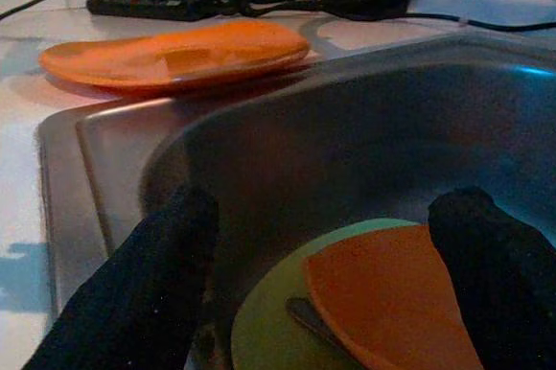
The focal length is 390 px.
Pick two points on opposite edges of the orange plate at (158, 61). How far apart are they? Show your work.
Real size ≈ 21.7 cm
Edges: (52, 76), (308, 42)
Apparent size = √((308 − 52)² + (76 − 42)²) = 258 px
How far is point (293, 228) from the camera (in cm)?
35.6
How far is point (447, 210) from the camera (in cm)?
9.6
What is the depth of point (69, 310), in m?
0.06
